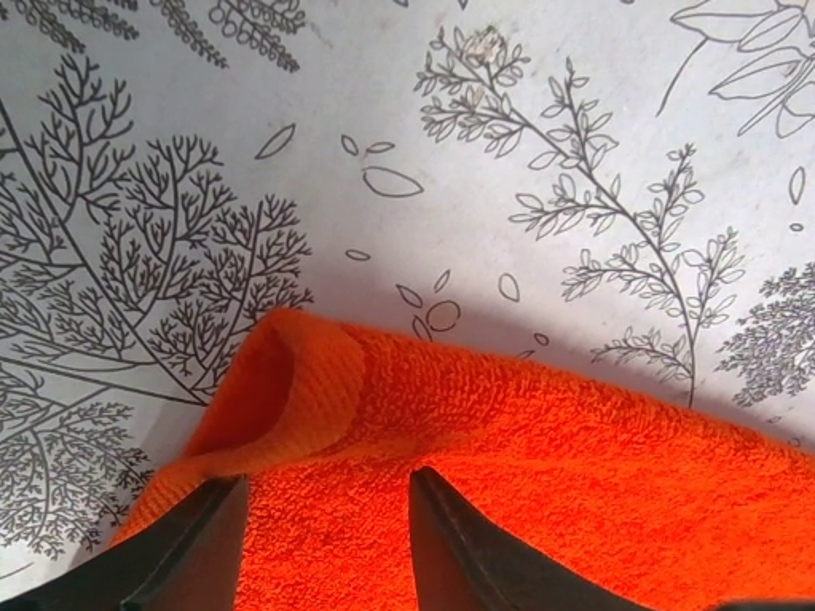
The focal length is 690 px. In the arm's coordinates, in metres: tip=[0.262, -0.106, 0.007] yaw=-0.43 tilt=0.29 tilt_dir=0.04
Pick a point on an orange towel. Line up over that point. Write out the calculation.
Orange towel: pixel (688, 511)
Spot straight below the gripper: (322, 471)
Offset right in the image: about 0.109 m
Offset up in the image: about -0.045 m
Image right, in the arm's axes = (cos(yaw), sin(yaw)) = (cos(-0.43), sin(-0.43)) = (0.909, -0.417)
Image up, in the arm's axes = (-sin(yaw), cos(yaw)) = (0.417, 0.909)
Move = offset right * image right + offset up * image up = 0.109 * (0.909, -0.417) + (-0.045) * (0.417, 0.909) = (0.080, -0.086) m
Target = tip + move = (0.262, -0.106) + (0.080, -0.086) = (0.342, -0.192) m
Length of the move = sqrt(0.080^2 + (-0.086)^2) = 0.117 m
Lined up already (within 0.02 m)? 0.117 >= 0.02, so no
